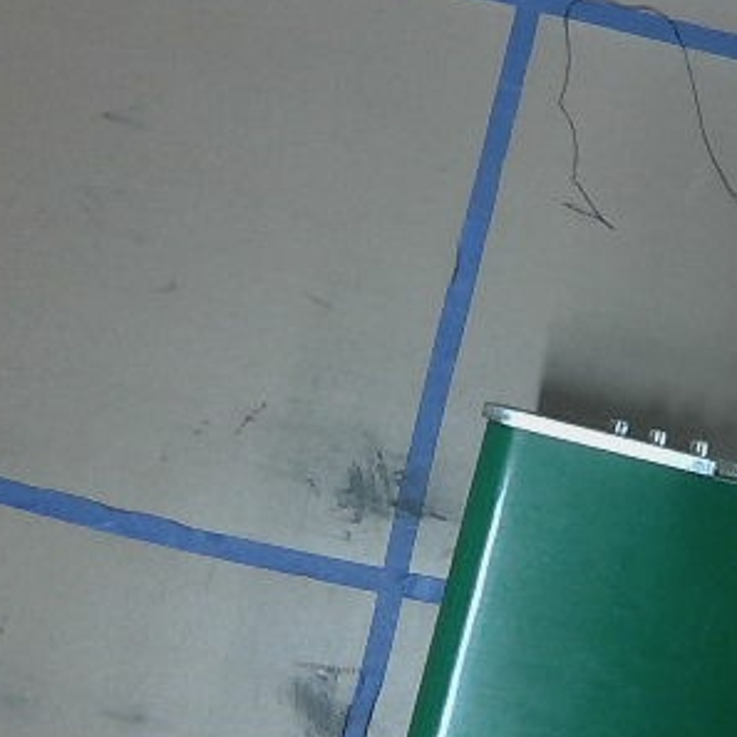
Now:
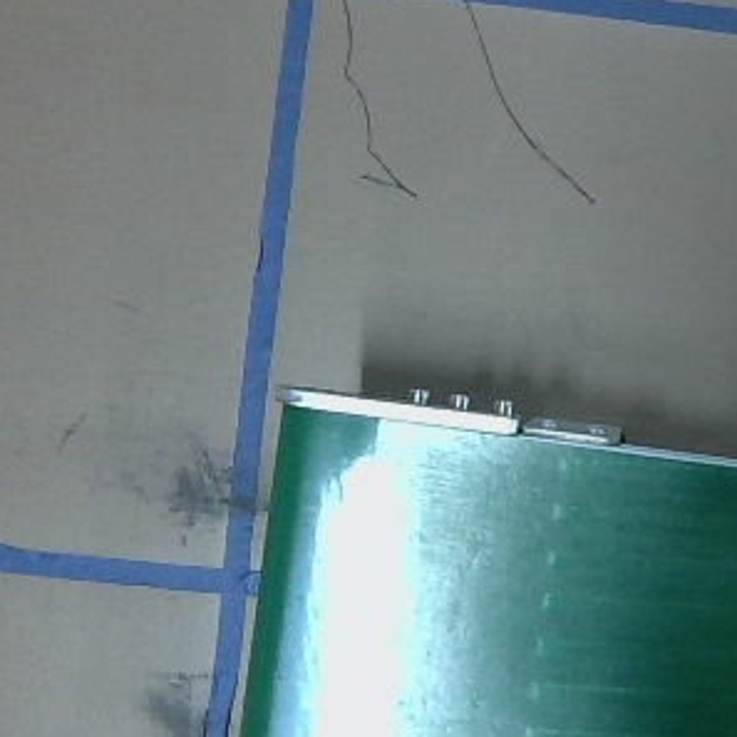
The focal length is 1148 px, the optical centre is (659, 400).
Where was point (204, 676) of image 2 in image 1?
[351, 671]
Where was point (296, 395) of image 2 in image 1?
[504, 413]
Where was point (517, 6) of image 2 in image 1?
[732, 57]
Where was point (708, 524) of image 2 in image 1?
out of view
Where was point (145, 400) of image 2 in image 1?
[326, 396]
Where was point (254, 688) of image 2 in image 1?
[428, 693]
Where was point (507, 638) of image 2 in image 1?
[679, 673]
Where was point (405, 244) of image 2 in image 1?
[597, 274]
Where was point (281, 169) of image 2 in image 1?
[486, 188]
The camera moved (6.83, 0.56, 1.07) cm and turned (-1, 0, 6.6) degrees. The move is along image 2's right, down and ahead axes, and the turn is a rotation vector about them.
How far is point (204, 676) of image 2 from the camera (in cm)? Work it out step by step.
Same point in image 1: (351, 671)
Lens distortion: small
Without the rotation = (351, 671) rotated by (1, 0, -6.6) degrees = (384, 683)
Disparity in x = 384 - 204 = 180 px
Pixels from centre = 384 - 659 = -275 px
Depth = (focal length * move right - pixels from centre * move ahead) / disparity = (1148 * 6.83 - (-275) * 1.07) / 180 = (7840.84 - (-294.25)) / 180 = 8135.09 / 180 = 45.2 cm
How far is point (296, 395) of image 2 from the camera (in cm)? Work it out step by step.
Same point in image 1: (504, 413)
Lens distortion: small
Without the rotation = (504, 413) rotated by (1, 0, -6.6) degrees = (505, 411)
Disparity in x = 505 - 296 = 209 px
Pixels from centre = 505 - 659 = -154 px
Depth = (focal length * move right - pixels from centre * move ahead) / disparity = (1148 * 6.83 - (-154) * 1.07) / 209 = (7840.84 - (-164.78)) / 209 = 8005.62 / 209 = 38.3 cm
